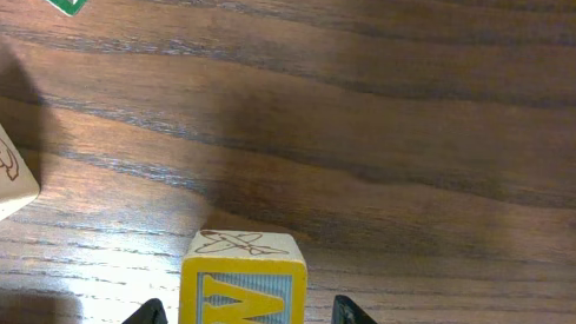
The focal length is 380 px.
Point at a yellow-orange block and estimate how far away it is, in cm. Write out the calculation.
Location: (243, 290)
Edge pixels: (181, 300), (303, 307)
Size in the image = sqrt((303 - 181)^2 + (307 - 300)^2) = 122 px
Actual size: about 2.8 cm
Depth = focal length * actual size / size in the image = 380 * 2.8 / 122 = 8.7 cm
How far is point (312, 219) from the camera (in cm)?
11.8
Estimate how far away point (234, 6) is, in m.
0.112
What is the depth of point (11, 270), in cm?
12.1
